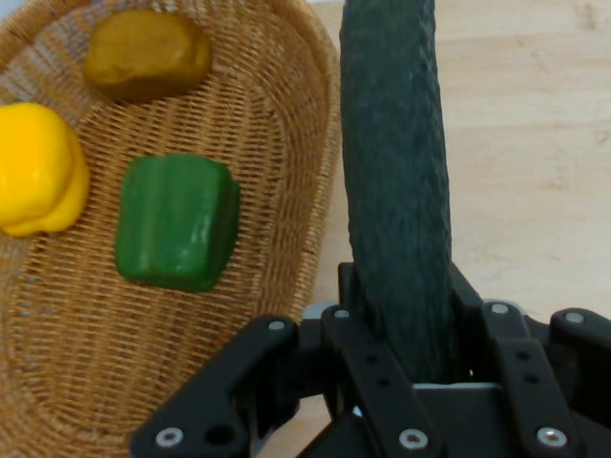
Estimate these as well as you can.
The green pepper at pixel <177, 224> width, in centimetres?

7.4 centimetres.

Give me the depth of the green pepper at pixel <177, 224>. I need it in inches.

12.8 inches.

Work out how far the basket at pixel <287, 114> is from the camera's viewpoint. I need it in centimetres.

40.3 centimetres.

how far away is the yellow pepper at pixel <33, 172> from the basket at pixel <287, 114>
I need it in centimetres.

16.6 centimetres.

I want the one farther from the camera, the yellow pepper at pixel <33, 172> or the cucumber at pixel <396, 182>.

The yellow pepper.

